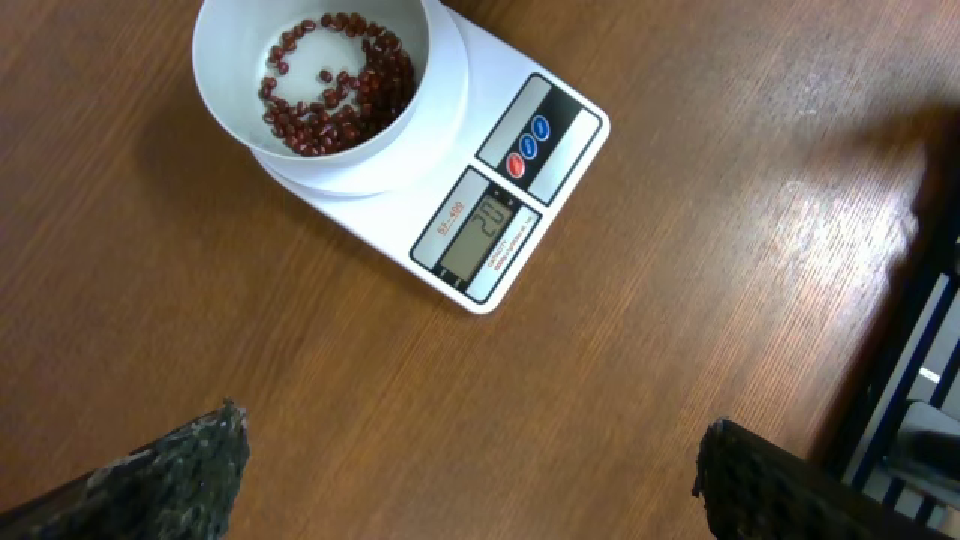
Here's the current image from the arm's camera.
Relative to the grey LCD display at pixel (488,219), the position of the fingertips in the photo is lower.
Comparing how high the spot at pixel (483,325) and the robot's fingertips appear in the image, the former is higher.
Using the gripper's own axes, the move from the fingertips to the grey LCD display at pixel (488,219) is 0.5 centimeters right, 3.2 centimeters down and 21.3 centimeters forward.
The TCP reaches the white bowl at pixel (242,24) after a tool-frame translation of 13.0 centimeters left, 7.7 centimeters up and 22.4 centimeters forward.
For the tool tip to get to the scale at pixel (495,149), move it 0.9 centimeters right, 0.7 centimeters up and 23.5 centimeters forward.
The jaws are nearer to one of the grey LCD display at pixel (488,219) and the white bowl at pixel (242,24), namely the grey LCD display.
